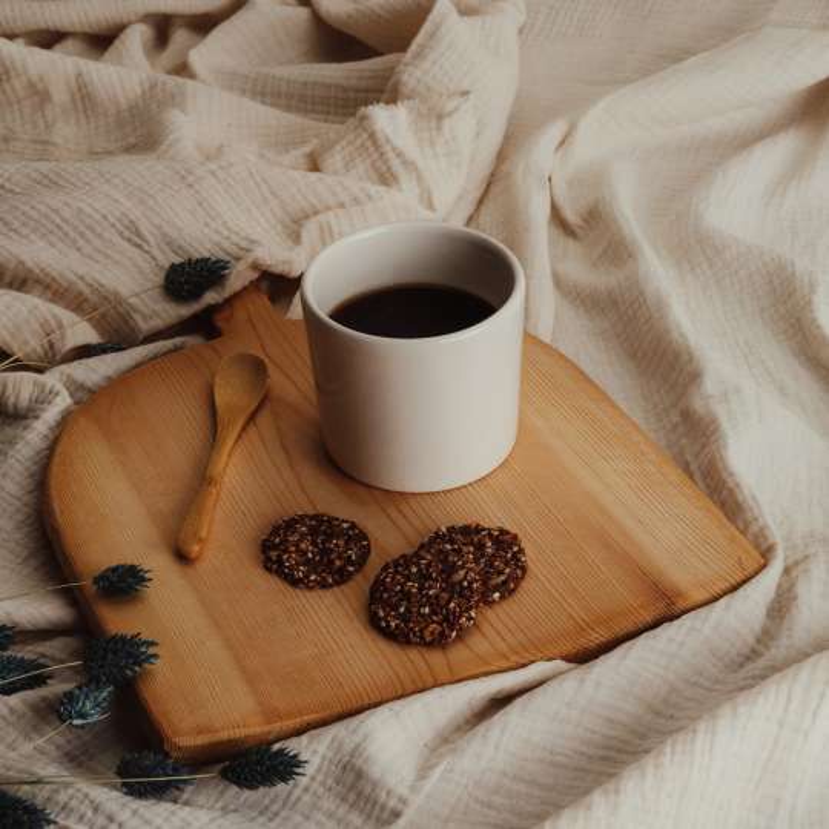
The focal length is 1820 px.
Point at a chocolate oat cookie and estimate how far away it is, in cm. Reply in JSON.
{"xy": [426, 597], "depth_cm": 64.8}
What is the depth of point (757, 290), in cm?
83.0
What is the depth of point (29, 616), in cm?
67.6
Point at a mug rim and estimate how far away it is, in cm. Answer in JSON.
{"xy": [407, 226], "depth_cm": 70.7}
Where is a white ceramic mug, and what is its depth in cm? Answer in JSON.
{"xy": [418, 378], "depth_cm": 66.6}
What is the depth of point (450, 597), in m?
0.649
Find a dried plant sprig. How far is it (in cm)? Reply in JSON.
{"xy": [263, 768], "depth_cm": 60.7}
